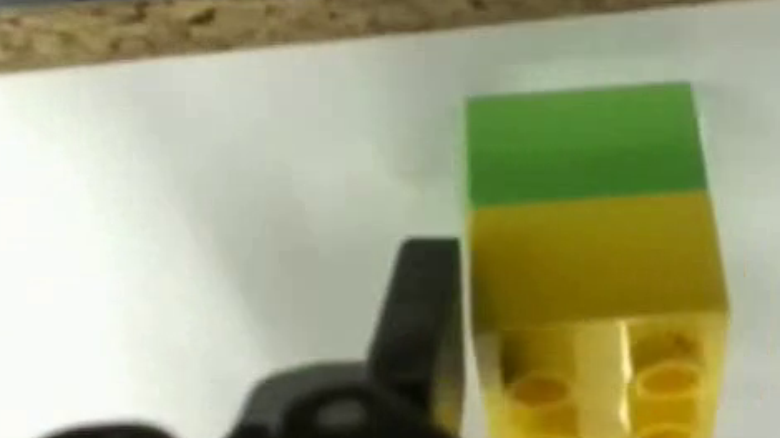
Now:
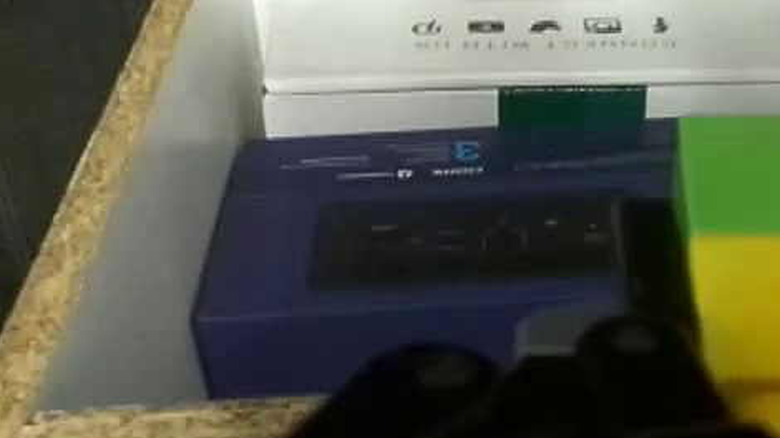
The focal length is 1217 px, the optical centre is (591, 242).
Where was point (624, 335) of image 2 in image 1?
on the gripper
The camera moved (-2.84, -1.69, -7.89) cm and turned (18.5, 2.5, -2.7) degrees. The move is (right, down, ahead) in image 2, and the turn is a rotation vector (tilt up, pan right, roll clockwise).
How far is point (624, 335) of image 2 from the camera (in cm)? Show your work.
Same point in image 1: it moves with the camera, so can't triangulate
Depth: about 12.6 cm
